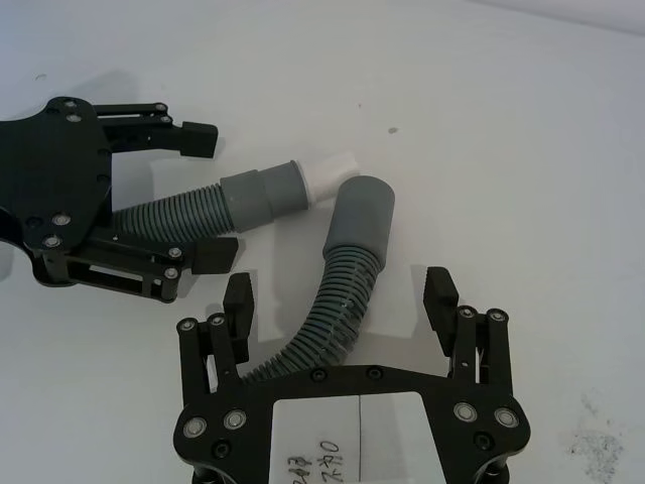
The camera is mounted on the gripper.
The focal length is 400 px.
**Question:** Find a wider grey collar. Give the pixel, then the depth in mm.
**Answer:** (363, 206), 144 mm

